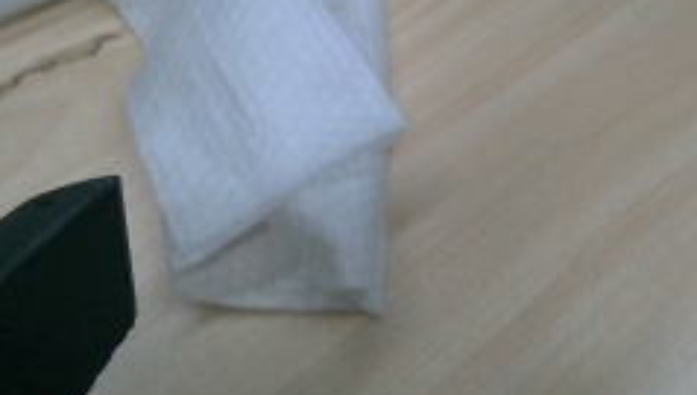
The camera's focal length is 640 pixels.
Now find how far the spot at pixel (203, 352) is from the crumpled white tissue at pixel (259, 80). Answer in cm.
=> 5.5
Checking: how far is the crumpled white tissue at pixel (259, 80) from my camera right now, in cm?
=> 12.7
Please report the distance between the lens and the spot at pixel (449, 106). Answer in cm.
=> 15.6
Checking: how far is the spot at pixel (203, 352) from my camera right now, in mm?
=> 128
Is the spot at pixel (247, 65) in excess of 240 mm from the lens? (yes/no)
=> no
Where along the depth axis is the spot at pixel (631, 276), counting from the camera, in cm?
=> 13.5
